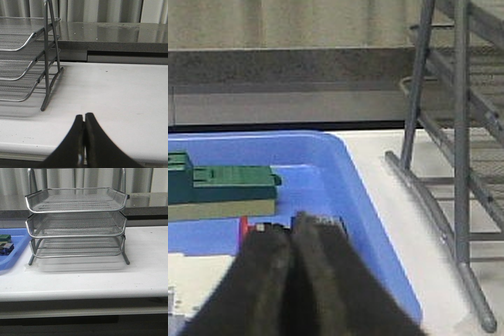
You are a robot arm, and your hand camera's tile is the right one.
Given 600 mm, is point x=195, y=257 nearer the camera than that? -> yes
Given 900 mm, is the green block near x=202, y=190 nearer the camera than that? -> yes
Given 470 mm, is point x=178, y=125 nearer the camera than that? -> no
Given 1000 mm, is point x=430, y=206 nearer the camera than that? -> yes
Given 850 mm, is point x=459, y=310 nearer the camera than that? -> yes
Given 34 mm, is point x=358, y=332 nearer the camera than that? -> no
